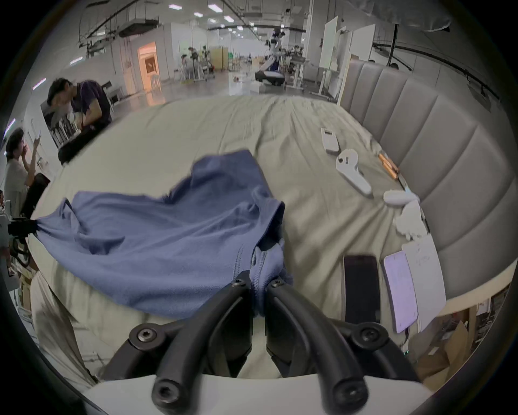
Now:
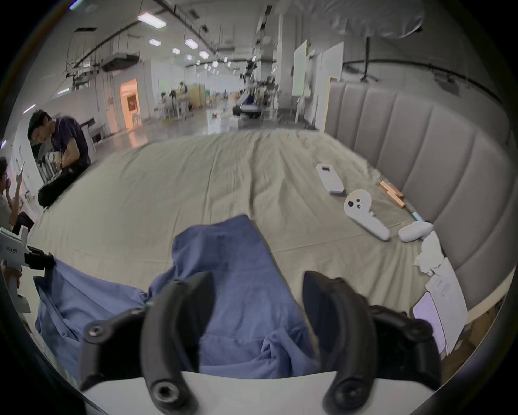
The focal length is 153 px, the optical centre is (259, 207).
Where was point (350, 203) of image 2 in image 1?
[340, 160]
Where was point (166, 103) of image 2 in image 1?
[186, 64]
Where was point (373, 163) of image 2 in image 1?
[377, 138]
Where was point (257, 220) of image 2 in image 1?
[259, 158]
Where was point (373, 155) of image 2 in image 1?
[378, 131]
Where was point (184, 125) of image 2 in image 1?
[205, 87]
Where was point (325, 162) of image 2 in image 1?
[330, 128]
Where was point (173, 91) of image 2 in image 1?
[195, 53]
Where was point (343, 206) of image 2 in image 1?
[335, 162]
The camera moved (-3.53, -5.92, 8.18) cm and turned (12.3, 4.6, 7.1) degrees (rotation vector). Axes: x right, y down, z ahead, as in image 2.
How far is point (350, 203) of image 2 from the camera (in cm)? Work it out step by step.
Match in image 1: (340, 160)
Lens distortion: too large to triangulate
Depth ≈ 31.0 cm
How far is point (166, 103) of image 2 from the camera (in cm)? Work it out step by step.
Match in image 1: (186, 64)
Lens distortion: too large to triangulate
Depth ≈ 409.4 cm
